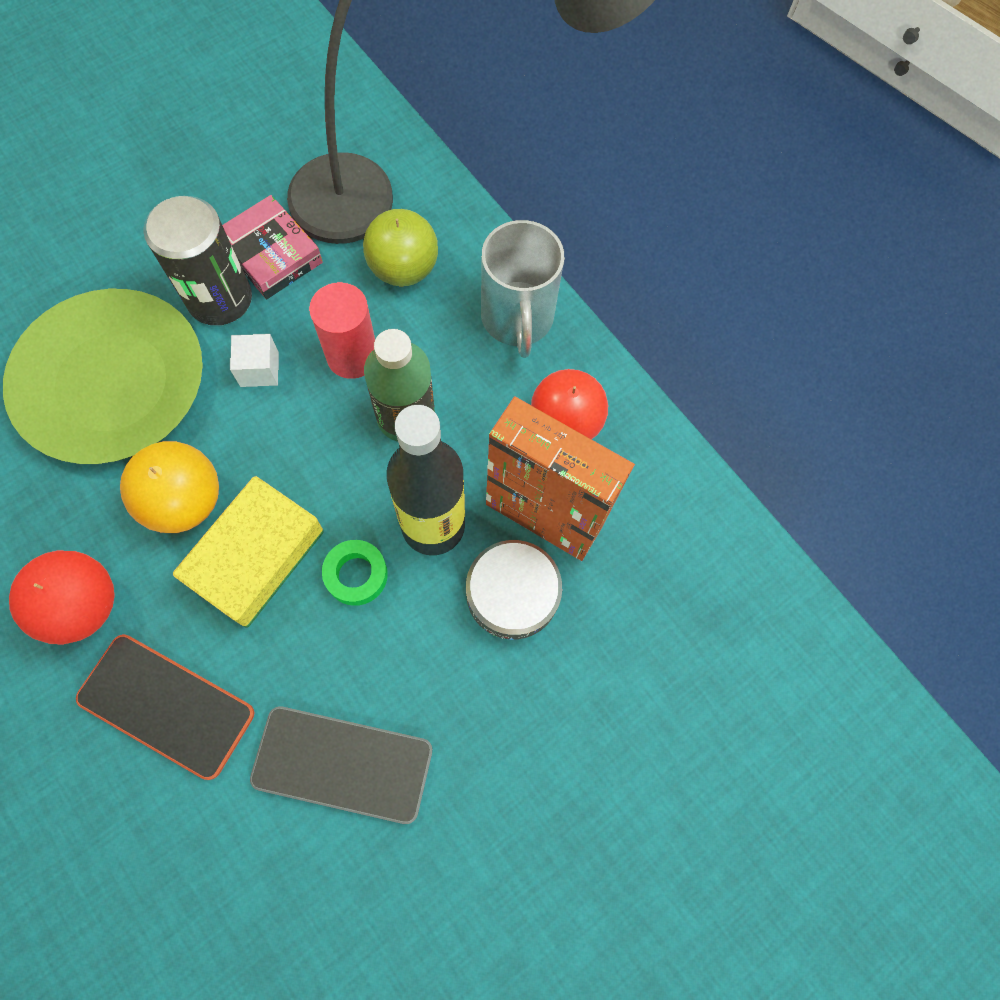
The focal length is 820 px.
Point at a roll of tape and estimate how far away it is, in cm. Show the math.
Position in the image: (345, 555)
Endpoints: (340, 543), (369, 601)
Size in pixels = sqrt((369 - 340)^2 + (601 - 543)^2) = 65 px
True size ≈ 6.0 cm
Depth = focal length * true size / size in pixels = 820 * 6.0 / 65 = 75.7 cm
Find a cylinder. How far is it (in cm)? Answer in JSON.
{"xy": [343, 328], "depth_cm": 73.5}
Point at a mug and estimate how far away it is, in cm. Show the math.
Position in the image: (520, 267)
Endpoints: (518, 351), (524, 220)
Size in pixels = sqrt((524 - 518)^2 + (351 - 220)^2) = 131 px
True size ≈ 12.1 cm
Depth = focal length * true size / size in pixels = 820 * 12.1 / 131 = 75.7 cm
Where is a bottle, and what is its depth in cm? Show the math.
Position in the image: (397, 378)
Endpoints: (369, 392), (430, 375)
Size in pixels = sqrt((430 - 369)^2 + (392 - 375)^2) = 63 px
True size ≈ 5.4 cm
Depth = focal length * true size / size in pixels = 820 * 5.4 / 63 = 70.3 cm
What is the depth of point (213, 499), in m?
0.735
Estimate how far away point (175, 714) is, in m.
0.704
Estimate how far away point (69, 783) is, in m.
0.692
